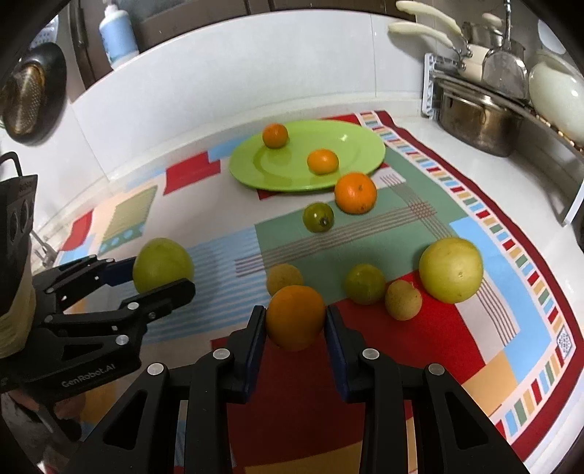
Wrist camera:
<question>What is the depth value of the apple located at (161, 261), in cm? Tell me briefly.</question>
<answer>In camera coordinates, the apple located at (161, 261) has a depth of 13.3 cm.</answer>
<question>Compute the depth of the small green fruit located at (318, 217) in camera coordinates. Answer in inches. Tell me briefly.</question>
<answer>The camera sees the small green fruit located at (318, 217) at a depth of 7.6 in.</answer>
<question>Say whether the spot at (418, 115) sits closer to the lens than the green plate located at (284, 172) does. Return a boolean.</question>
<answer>false</answer>
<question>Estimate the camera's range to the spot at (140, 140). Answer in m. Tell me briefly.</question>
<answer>The distance from the camera to the spot at (140, 140) is 0.311 m.</answer>
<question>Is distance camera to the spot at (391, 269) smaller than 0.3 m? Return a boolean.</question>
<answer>true</answer>
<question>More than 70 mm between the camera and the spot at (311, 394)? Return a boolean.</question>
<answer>true</answer>
